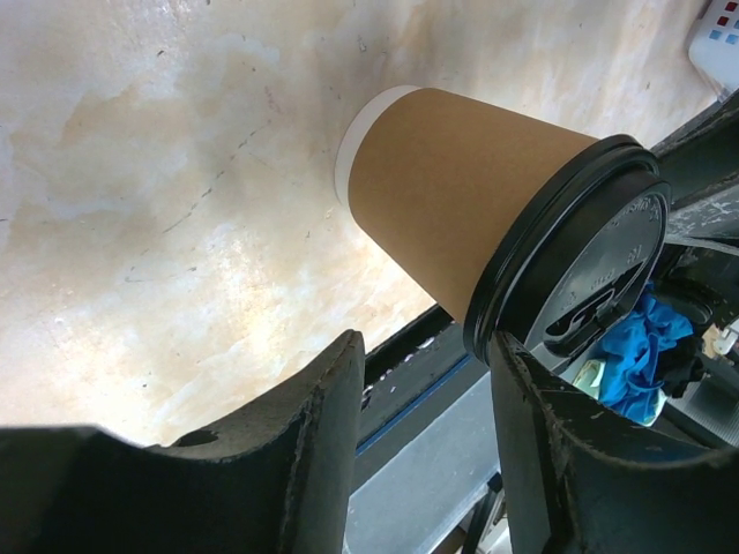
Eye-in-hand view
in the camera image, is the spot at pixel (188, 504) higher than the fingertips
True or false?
False.

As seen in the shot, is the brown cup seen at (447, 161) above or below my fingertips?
Above.

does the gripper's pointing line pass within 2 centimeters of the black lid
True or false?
False.

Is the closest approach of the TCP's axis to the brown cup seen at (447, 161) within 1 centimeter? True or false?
False.

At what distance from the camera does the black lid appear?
13.7 centimeters.

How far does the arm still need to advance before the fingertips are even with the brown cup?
5.1 centimeters.

